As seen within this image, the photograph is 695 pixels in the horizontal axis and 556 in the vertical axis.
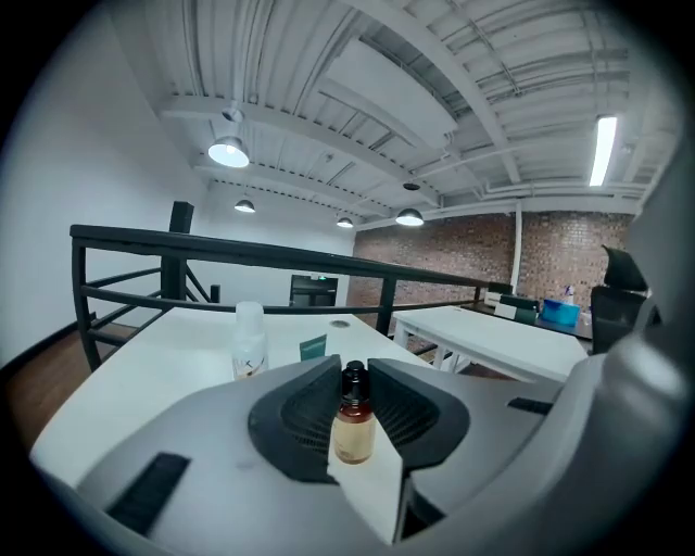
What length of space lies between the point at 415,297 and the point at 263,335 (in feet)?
14.84

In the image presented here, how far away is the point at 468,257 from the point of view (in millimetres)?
3153

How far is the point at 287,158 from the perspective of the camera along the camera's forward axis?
2.97 m

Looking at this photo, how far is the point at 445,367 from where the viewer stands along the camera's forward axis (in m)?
1.21

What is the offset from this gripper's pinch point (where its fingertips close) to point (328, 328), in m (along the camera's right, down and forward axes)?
(-0.074, 0.112, 0.360)

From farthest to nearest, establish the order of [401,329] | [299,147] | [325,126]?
1. [299,147]
2. [325,126]
3. [401,329]

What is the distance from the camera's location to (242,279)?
457.0 cm

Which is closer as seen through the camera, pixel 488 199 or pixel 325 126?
pixel 325 126

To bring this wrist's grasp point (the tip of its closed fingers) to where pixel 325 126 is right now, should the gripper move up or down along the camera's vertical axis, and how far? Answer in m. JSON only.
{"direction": "up", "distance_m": 2.342}

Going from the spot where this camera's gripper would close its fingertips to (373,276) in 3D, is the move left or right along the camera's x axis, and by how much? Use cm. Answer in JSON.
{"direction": "right", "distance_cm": 9.8}

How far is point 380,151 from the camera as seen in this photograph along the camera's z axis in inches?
101.10

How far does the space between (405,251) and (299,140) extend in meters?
3.85

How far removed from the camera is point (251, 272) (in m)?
4.70

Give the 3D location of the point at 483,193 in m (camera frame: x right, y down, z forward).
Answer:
(2.612, -1.554, 2.524)

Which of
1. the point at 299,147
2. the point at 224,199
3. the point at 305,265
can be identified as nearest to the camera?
the point at 305,265

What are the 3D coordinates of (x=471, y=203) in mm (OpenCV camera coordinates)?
(2771, -1586, 3104)

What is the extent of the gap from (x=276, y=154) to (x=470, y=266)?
4.76 m

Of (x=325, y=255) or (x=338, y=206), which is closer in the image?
(x=325, y=255)

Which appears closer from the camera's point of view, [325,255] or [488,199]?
[325,255]

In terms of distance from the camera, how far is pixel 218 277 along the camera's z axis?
13.853ft

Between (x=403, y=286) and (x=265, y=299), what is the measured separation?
436.5 cm

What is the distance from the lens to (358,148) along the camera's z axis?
2390 millimetres

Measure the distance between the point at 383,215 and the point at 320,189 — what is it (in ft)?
7.40

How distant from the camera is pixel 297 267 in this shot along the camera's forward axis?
58.2cm

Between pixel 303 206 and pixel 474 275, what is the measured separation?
550.0 cm

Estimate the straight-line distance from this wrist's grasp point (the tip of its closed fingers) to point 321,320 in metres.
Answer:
0.43

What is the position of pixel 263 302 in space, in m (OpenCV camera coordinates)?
(-2.865, 0.975, 4.988)
